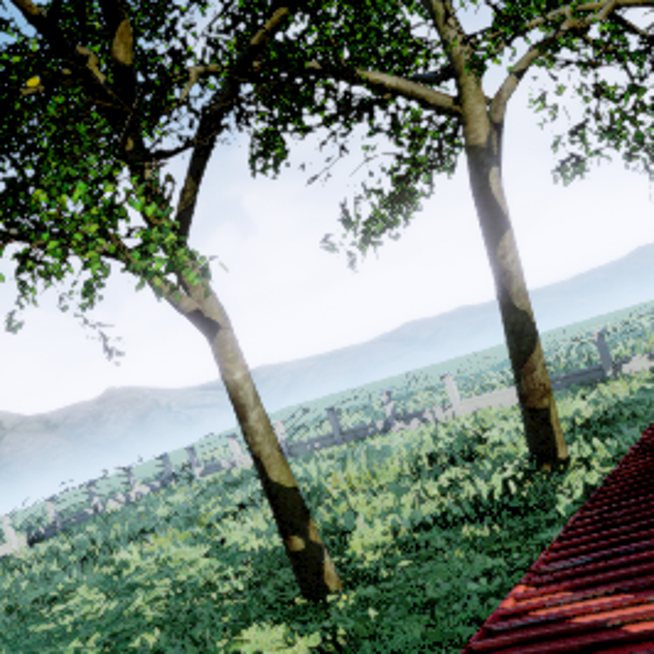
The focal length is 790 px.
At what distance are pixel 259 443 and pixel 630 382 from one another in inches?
819

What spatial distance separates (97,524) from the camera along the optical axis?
121 ft

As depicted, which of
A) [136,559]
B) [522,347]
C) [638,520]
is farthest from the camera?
[136,559]

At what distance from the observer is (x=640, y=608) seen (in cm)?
322

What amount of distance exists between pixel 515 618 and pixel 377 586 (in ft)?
40.8

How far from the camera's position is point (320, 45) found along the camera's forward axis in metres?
18.4

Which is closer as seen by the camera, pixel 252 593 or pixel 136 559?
pixel 252 593

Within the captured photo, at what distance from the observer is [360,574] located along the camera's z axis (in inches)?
662

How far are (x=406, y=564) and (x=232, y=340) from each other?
588 cm

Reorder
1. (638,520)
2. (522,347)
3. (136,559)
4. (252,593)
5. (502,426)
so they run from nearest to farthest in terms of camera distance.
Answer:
(638,520), (252,593), (522,347), (136,559), (502,426)

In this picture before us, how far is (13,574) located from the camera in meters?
29.6

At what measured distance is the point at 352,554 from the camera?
18127 mm

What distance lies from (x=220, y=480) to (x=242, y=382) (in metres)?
26.5

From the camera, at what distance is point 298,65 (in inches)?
733

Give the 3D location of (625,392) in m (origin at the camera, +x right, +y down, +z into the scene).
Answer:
(9.77, 2.43, 29.68)

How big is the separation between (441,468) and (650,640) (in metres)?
22.6

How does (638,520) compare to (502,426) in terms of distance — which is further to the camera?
(502,426)

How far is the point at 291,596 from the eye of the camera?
16.5m

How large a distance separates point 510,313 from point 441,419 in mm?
16320

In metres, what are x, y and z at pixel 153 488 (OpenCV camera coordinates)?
(-10.52, 9.75, 45.36)

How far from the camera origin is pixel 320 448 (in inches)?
1639

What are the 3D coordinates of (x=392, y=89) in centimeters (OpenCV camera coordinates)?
(145, -623, 2243)
